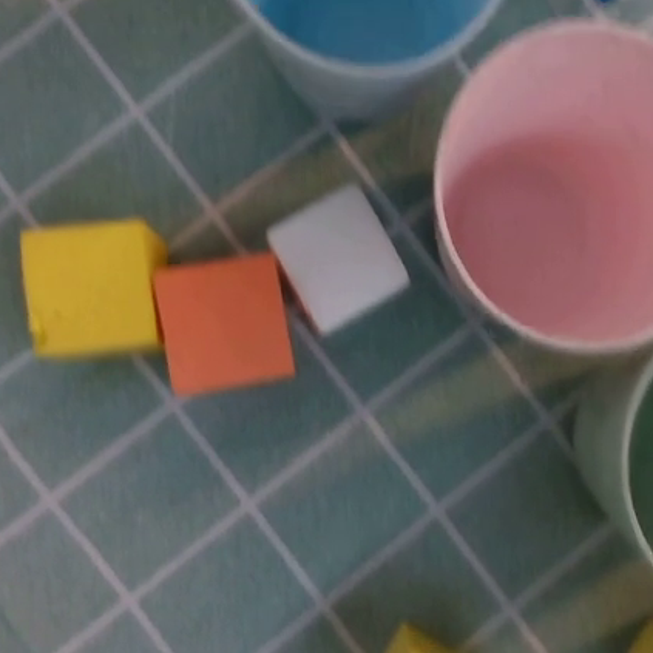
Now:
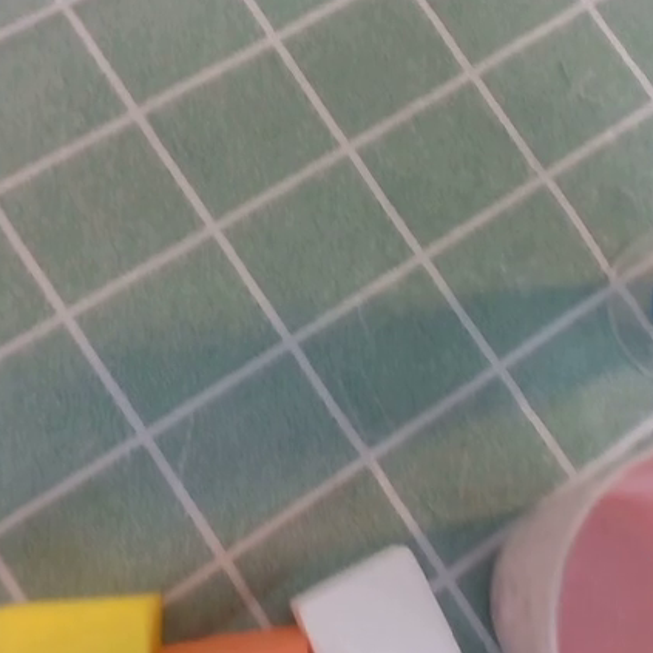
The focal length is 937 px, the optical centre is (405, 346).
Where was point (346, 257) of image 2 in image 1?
out of view
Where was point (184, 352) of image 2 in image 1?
[162, 38]
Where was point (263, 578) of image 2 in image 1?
[247, 228]
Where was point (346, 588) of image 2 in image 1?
[306, 217]
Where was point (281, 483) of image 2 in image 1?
[256, 148]
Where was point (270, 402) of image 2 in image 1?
[241, 79]
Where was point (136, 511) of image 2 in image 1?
[137, 174]
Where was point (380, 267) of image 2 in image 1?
out of view
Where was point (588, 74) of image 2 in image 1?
out of view
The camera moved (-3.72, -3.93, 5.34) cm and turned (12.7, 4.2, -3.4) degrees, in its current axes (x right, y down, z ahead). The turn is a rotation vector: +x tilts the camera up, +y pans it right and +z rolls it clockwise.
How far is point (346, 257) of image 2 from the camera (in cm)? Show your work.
In image 1: out of view, so can't triangulate
Depth by eye ≈ 29.3 cm
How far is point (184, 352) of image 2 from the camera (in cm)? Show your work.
In image 1: (162, 38)
Lens distortion: small
With the camera's turn undone = (162, 38) rotated by (-12.7, -4.2, 3.4) degrees = (113, 237)
Shift in y = 237 - 352 = -115 px
Pixels from centre = 237 - 346 = -109 px
Depth = (focal length × move down - pixels from centre × move ahead) / shift = (937 × (-3.93) - (-109) × 5.34) / (-115) = (-3682.41 - (-582.06)) / (-115) = -3100.35 / (-115) = 27.0 cm
